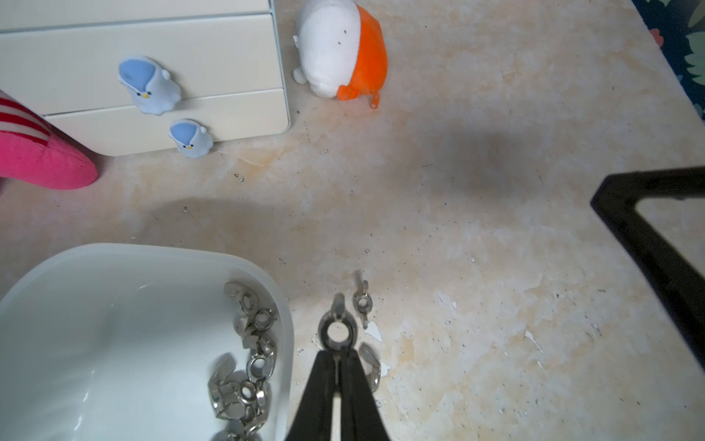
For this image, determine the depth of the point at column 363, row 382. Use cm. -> 7.5
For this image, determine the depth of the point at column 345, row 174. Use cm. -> 24.2
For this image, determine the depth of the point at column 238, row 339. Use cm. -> 19.6
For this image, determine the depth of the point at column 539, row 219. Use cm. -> 24.7
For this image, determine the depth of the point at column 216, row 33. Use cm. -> 15.0
